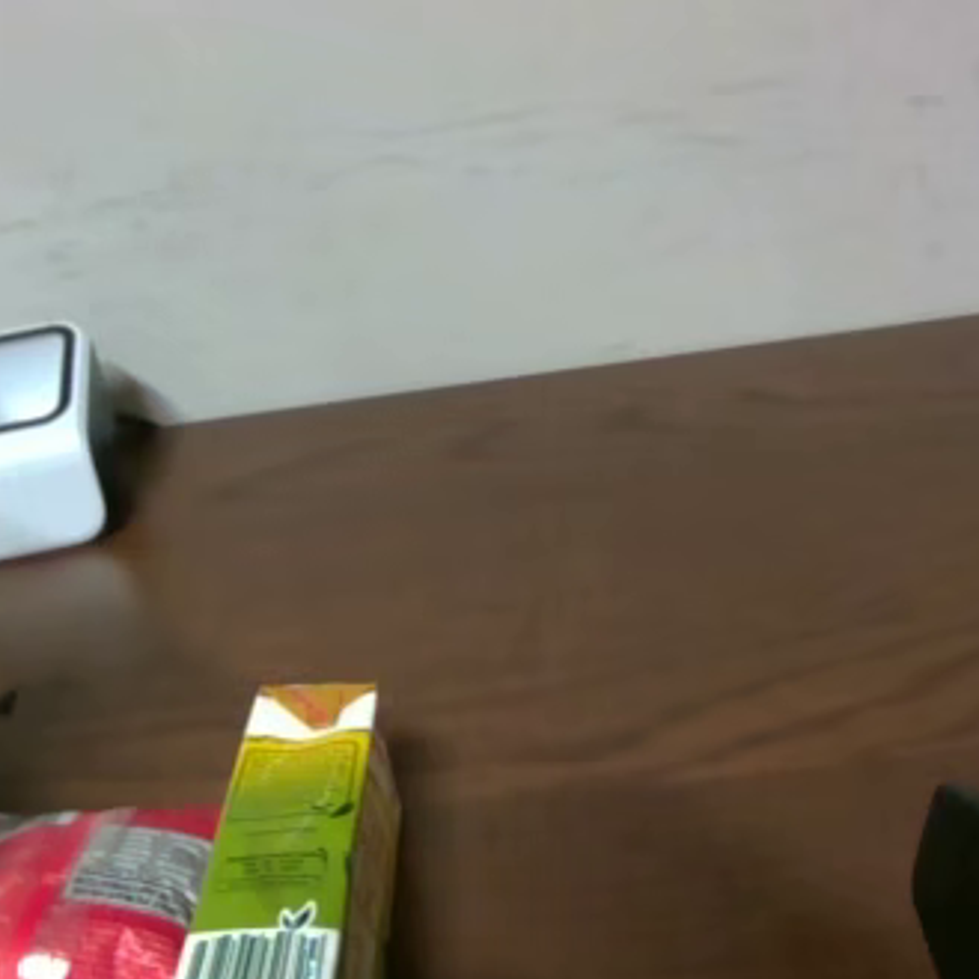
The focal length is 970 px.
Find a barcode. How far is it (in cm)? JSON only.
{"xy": [248, 968], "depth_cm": 21.5}
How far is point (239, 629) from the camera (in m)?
0.426
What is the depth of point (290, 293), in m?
0.587
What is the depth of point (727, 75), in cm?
52.4
